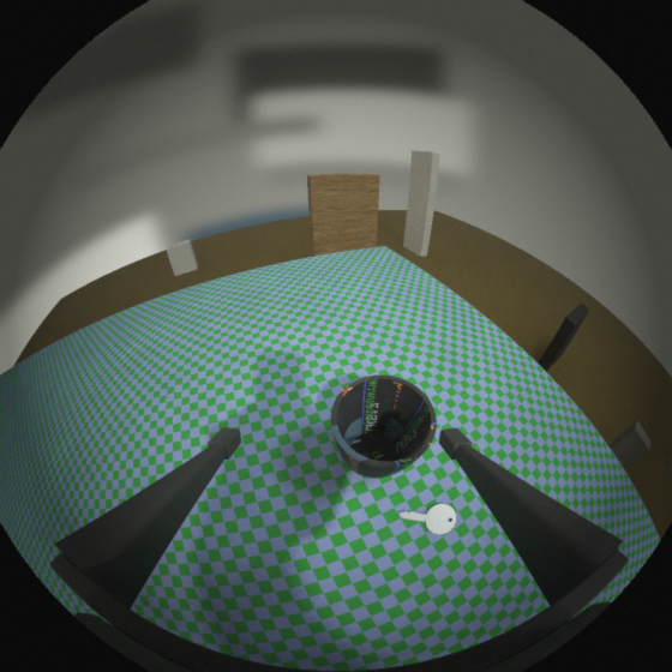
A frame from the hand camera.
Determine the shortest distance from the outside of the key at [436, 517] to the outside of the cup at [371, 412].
about 3.3 centimetres
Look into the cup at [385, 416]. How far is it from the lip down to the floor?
about 6.5 centimetres
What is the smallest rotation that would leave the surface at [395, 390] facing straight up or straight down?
about 86 deg
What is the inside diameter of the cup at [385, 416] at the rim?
about 6.1 centimetres
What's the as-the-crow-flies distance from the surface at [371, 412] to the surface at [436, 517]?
about 10.6 centimetres
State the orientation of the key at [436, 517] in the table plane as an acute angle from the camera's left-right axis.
about 2 deg
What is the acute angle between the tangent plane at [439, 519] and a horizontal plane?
about 0 deg
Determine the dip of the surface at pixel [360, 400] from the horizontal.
about 83 deg
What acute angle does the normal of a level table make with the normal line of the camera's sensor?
about 49 deg
